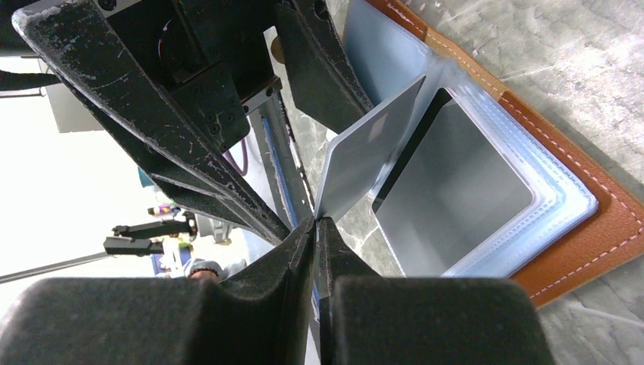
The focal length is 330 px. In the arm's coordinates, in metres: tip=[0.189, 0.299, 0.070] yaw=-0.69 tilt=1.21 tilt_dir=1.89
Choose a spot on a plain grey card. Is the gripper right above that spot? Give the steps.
Plain grey card: at (363, 147)
Going straight down, the gripper lands at: (405, 204)
Error right in the image ≈ 0.012 m (measured in the arm's xy plane; from this camera angle, the point appears left of the landing spot)
Error up in the image ≈ 0.036 m
Image right, in the arm's axes = (cos(yaw), sin(yaw)) = (cos(-0.69), sin(-0.69)) = (0.771, -0.637)
Image up, in the arm's axes = (-sin(yaw), cos(yaw)) = (0.637, 0.771)
Move = error right × image right + error up × image up = 0.012 × (0.771, -0.637) + 0.036 × (0.637, 0.771) = (0.032, 0.020) m
Target = tip + move = (0.189, 0.299) + (0.032, 0.020) = (0.221, 0.319) m
Length of the move = √(0.032² + 0.020²) = 0.038 m
Lined up (within 0.02 m)? 0.038 ≥ 0.02, so no
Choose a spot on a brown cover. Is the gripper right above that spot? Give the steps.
Brown cover: at (602, 243)
Going straight down, the gripper lands at: (405, 204)
Error right in the image ≈ 0.083 m
Error up in the image ≈ 0.020 m (measured in the arm's xy plane; from this camera angle, the point appears below the landing spot)
Image right, in the arm's axes = (cos(yaw), sin(yaw)) = (cos(-0.69), sin(-0.69)) = (0.771, -0.637)
Image up, in the arm's axes = (-sin(yaw), cos(yaw)) = (0.637, 0.771)
Move = error right × image right + error up × image up = 0.083 × (0.771, -0.637) + 0.020 × (0.637, 0.771) = (0.077, -0.037) m
Target = tip + move = (0.189, 0.299) + (0.077, -0.037) = (0.266, 0.262) m
Length of the move = √(0.077² + (-0.037)²) = 0.085 m
Lined up (within 0.02 m)? 0.085 ≥ 0.02, so no
